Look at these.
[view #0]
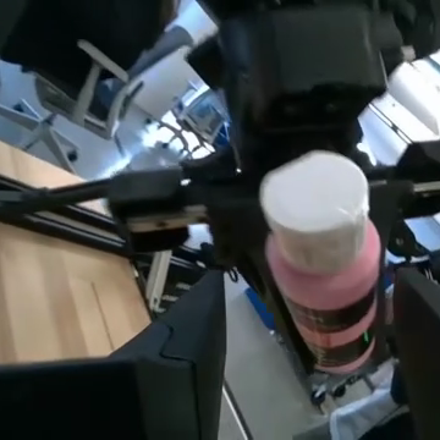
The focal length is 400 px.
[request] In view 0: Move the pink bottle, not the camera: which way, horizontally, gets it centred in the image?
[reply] left
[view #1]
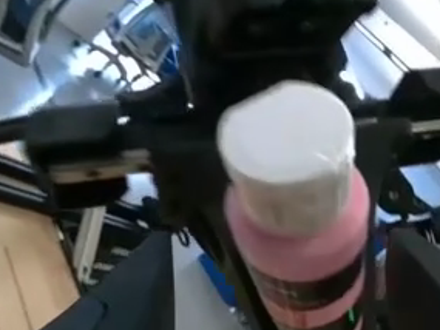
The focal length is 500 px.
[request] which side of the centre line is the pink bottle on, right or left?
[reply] right
